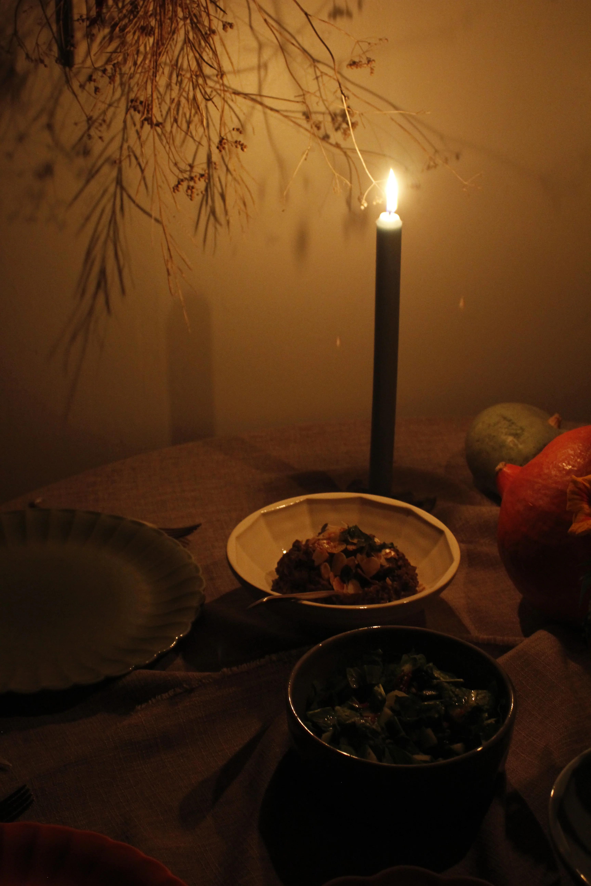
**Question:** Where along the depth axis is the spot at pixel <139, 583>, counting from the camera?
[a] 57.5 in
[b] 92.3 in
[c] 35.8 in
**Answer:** [c]

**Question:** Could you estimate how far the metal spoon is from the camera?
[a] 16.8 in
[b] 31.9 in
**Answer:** [b]

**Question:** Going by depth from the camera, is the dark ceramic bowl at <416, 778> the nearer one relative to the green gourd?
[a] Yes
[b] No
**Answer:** [a]

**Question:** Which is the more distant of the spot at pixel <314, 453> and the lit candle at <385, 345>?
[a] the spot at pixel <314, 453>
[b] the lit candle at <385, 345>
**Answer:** [a]

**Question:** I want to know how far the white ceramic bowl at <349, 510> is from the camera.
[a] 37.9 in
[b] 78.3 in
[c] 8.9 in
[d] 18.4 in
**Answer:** [a]

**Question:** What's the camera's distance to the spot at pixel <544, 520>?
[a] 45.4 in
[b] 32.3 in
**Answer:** [b]

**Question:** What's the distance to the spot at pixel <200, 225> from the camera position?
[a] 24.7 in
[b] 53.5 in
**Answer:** [b]

